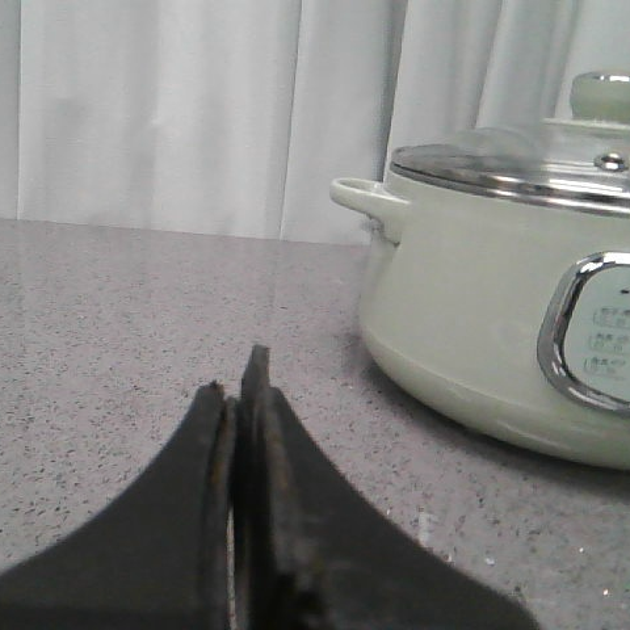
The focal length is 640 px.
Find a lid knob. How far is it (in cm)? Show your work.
Position in the image: (605, 95)
Edge pixels: (612, 121), (617, 71)
Size in the image = sqrt((617 - 612)^2 + (121 - 71)^2) = 50 px
Real size ≈ 2.7 cm
Depth = focal length * real size / size in the image = 640 * 2.7 / 50 = 34.6 cm
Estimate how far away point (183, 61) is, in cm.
73.0
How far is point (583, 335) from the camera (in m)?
0.289
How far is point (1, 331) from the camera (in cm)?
44.6
